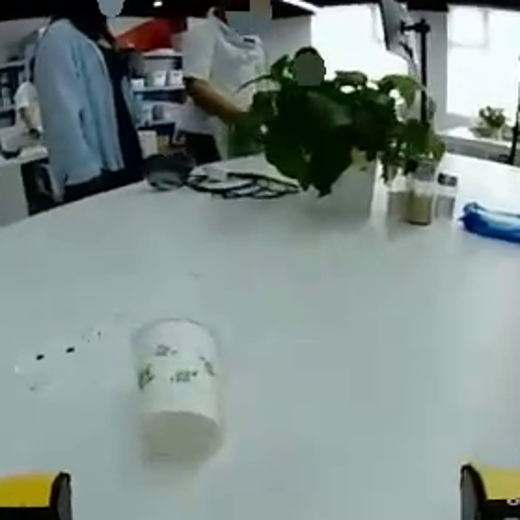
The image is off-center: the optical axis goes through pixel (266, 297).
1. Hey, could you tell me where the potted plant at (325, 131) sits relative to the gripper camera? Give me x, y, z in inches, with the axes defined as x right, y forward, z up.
(4.1, 24.2, 10.4)
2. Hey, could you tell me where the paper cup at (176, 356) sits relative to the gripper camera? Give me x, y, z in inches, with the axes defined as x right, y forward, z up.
(-2.4, 10.5, -1.8)
